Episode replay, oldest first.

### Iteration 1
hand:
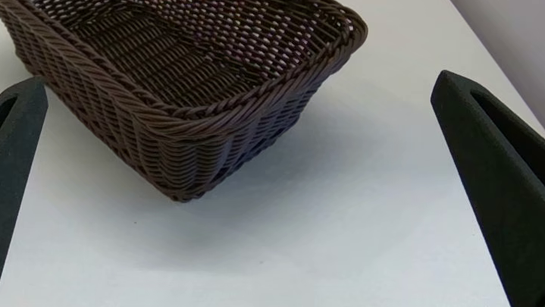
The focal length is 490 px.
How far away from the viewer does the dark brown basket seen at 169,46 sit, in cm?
43.8 cm.

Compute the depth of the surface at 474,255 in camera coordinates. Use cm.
32.7 cm.

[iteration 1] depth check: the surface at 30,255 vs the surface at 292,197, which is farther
The surface at 292,197.

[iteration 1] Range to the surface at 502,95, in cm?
46.0 cm.


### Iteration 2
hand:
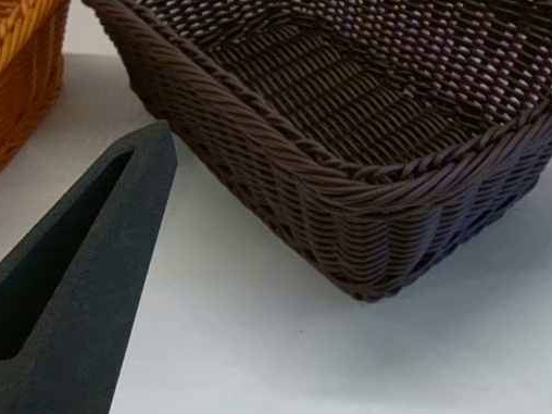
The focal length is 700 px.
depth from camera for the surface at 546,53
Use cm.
34.6 cm.

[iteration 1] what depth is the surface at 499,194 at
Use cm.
10.3 cm.


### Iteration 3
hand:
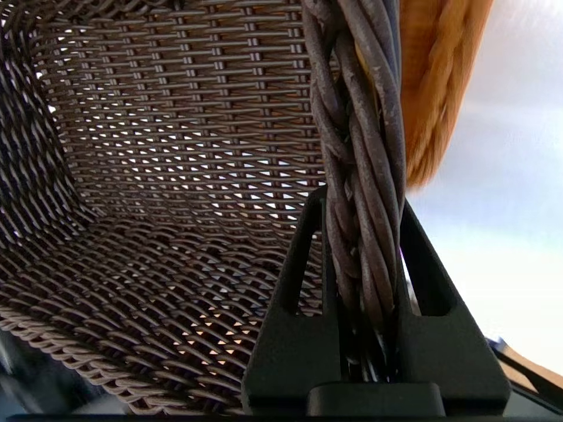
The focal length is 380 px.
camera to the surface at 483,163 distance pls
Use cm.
28.1 cm.

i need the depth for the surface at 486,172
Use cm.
28.2 cm.

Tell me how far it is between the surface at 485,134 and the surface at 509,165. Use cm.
2.9 cm.

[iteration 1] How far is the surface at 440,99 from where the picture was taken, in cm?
12.5 cm.

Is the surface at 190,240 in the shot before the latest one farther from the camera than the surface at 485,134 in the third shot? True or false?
True.

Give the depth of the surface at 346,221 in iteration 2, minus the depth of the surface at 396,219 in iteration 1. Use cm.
-6.6 cm.

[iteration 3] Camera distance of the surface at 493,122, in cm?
26.5 cm.

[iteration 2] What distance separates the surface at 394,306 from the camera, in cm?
31.9 cm.

